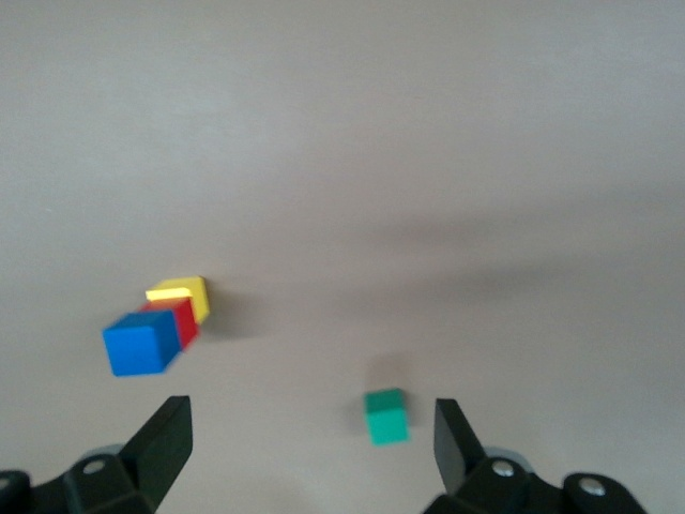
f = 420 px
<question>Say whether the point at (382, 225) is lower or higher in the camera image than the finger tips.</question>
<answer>In the camera image, the point at (382, 225) appears higher than the finger tips.</answer>
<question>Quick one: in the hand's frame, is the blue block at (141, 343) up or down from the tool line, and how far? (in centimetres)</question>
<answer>Shift 4.6 centimetres down.</answer>
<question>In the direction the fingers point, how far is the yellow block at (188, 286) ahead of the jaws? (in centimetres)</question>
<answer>Approx. 32.5 centimetres.</answer>
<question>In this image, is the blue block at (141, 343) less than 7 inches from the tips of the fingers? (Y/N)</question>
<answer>N</answer>
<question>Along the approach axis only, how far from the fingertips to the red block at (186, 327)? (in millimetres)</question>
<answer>Still 292 millimetres.</answer>
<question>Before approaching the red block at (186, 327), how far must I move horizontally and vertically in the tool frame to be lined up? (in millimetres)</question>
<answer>The gripper should go 162 millimetres to the left and 50 millimetres down.</answer>
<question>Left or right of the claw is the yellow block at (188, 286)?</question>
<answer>I'm going with left.</answer>
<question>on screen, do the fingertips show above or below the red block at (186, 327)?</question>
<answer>The fingertips appear below the red block at (186, 327) in the photo.</answer>
